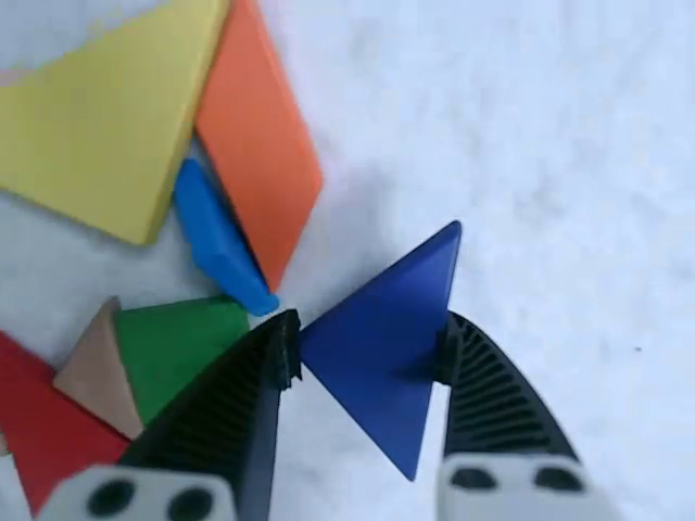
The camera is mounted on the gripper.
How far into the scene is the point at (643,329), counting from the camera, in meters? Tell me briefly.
The camera is separated from the point at (643,329) by 0.140m.
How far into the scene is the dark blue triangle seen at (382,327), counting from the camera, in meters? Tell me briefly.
The camera is separated from the dark blue triangle seen at (382,327) by 0.118m.
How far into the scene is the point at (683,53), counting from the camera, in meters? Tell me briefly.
The camera is separated from the point at (683,53) by 0.120m.
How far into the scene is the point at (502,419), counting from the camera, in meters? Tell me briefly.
The camera is separated from the point at (502,419) by 0.091m.
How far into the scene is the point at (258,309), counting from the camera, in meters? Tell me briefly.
The camera is separated from the point at (258,309) by 0.137m.
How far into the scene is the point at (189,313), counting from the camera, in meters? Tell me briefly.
The camera is separated from the point at (189,313) by 0.138m.
